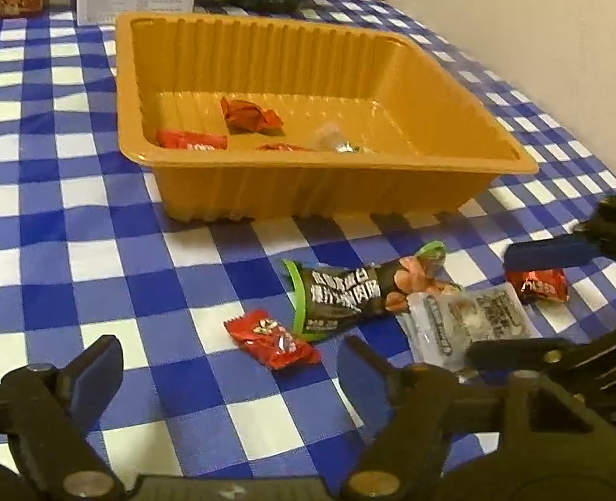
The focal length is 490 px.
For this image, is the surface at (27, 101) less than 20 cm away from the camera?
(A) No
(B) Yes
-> (A)
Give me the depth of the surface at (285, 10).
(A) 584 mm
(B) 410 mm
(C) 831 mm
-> (A)
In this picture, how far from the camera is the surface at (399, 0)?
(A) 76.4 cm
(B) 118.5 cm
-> (A)
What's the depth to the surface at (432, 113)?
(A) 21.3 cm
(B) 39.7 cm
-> (B)
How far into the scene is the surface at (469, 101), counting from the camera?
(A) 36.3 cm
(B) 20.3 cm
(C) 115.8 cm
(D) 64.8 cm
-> (A)
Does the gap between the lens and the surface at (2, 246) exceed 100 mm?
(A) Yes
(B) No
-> (A)
